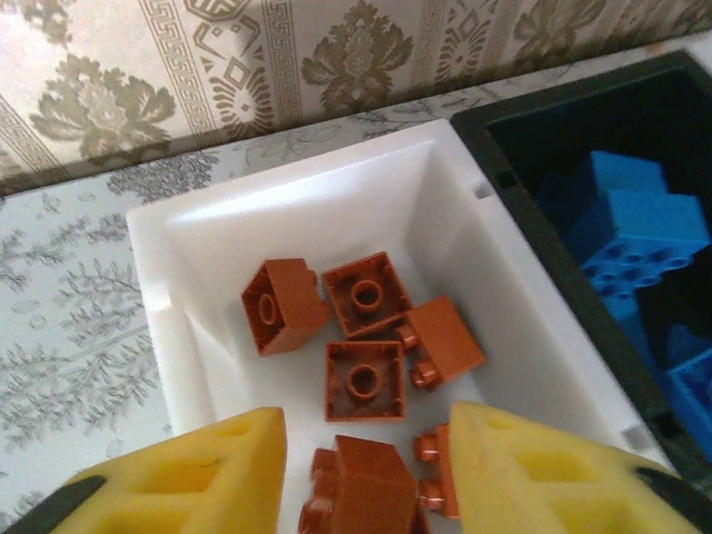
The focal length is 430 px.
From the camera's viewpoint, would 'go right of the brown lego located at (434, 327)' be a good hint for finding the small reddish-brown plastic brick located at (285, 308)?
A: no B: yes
A
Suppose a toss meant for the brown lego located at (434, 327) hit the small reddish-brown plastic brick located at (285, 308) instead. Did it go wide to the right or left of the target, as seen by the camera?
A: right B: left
B
